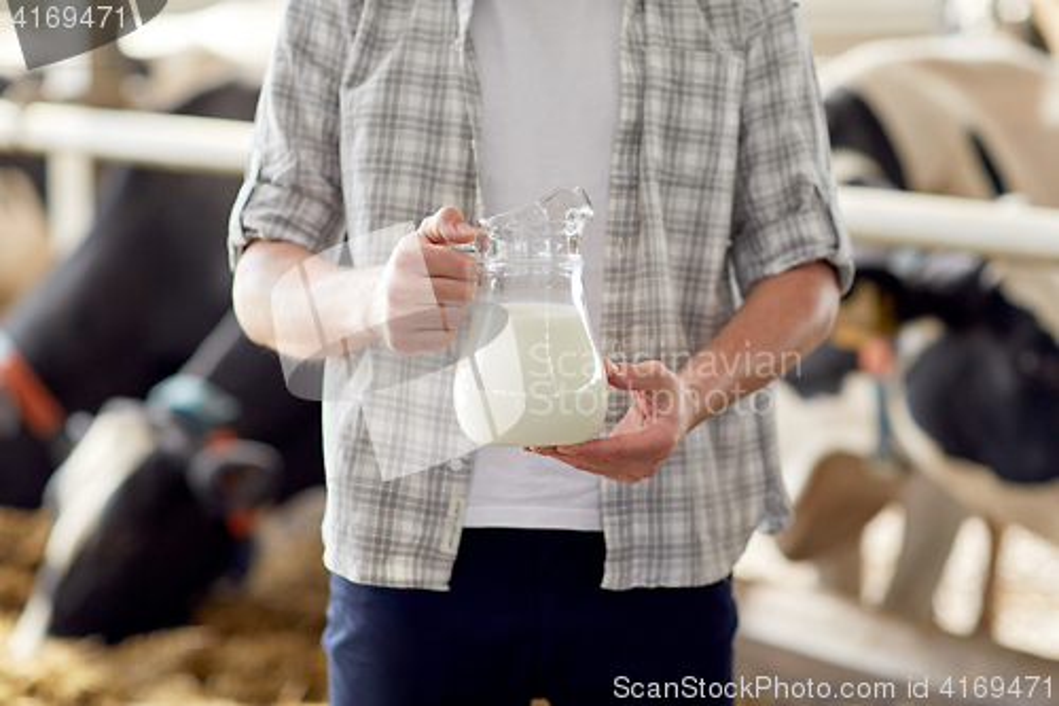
Estimate the camera's range to the shirt pocket seen at (691, 113). I need it in feet. No need to be exact. Number only.
5

Estimate depth: the blue jeans seen at (526, 630). I need it in feet. No need to be exact. Number only.
5

What distance is the point at (727, 435) from the camera at? I need it in feet. No need to be exact. Number only.
5

what is distance of the point at (657, 221) to the camera
I need it in feet. No need to be exact. Number only.
5

Distance, the shirt pocket seen at (691, 113) to the glass jug seen at (530, 331)? I need it in feet. No need to be exact. Number only.
1

